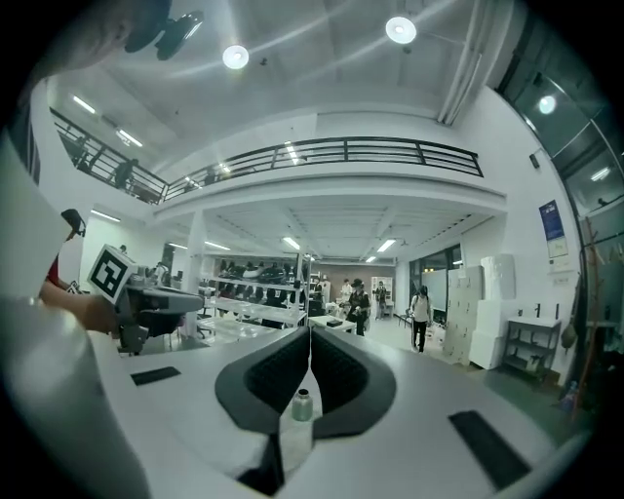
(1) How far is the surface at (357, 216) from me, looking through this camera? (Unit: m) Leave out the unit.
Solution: 3.10
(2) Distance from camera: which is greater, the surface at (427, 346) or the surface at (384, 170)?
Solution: surface at (427, 346)
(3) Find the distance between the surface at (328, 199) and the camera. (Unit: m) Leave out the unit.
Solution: 2.03
